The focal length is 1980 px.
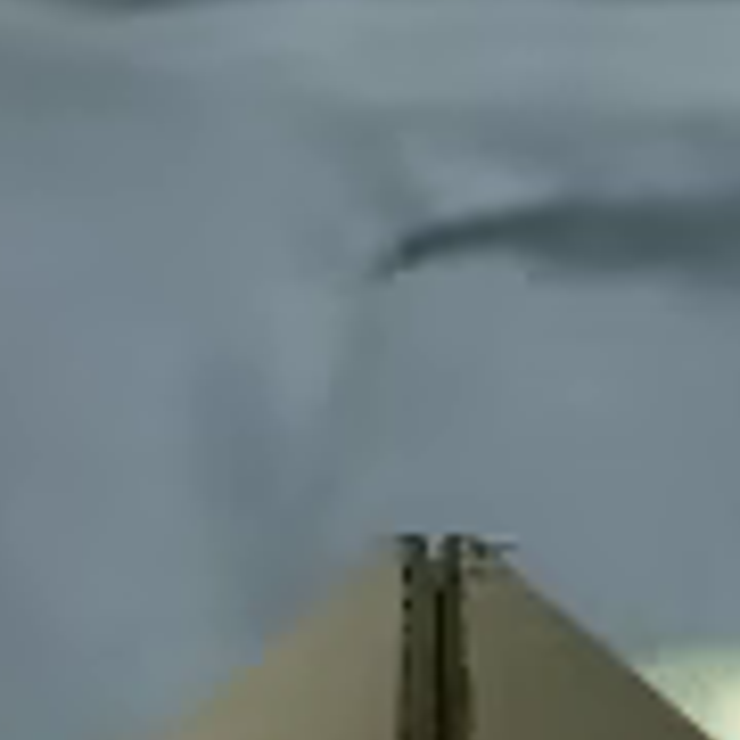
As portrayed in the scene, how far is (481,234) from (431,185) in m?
0.013

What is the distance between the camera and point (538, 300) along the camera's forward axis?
0.349m

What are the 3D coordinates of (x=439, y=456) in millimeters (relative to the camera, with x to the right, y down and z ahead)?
(12, 15, 338)

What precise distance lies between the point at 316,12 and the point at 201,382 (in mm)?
65

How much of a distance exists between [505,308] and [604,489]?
0.039 meters

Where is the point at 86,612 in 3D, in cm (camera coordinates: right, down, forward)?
(-4.3, 3.7, 30.3)

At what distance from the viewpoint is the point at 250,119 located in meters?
0.319

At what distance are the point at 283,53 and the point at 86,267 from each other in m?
0.050

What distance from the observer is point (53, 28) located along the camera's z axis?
302mm

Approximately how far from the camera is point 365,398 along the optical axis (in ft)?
1.083

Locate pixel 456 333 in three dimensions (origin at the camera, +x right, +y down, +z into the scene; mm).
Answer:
(15, -6, 340)

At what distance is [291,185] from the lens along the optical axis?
0.323m

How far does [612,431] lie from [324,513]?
0.202 feet

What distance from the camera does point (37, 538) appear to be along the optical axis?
299 millimetres

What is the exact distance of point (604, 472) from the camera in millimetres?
356

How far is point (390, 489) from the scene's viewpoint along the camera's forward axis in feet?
1.091

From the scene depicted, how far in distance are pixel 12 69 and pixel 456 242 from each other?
8.5 centimetres

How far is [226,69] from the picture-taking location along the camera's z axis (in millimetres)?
317
